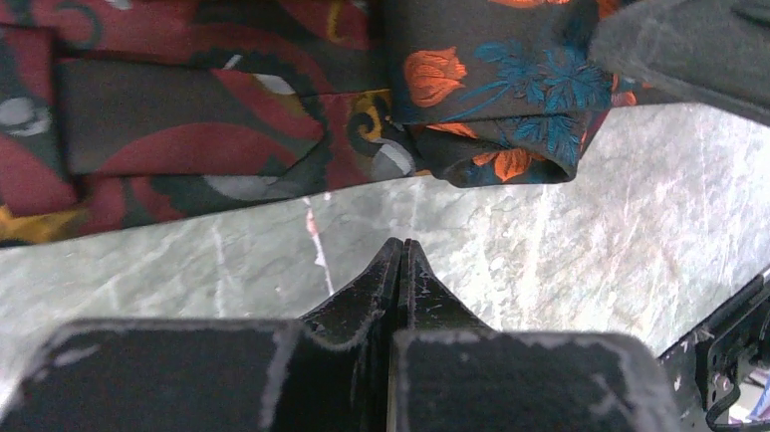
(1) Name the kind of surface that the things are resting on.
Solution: A pale grey, marble-like surface
(2) Is the gripper currently to the right of the spot at x=498, y=84, so that it must move left? Answer in JSON.
Solution: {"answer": false}
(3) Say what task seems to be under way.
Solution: Probably handling or folding fabric
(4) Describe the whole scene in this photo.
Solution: Dark patterned fabrics lie folded along the top of a pale, mottled surface, one in deep red and black with swirls and another with orange and blue flowers. Dark gripper parts fill the bottom of the view, and another dark, blurry object reaches in from the upper right. Something black and shiny sits at the lower right edge.
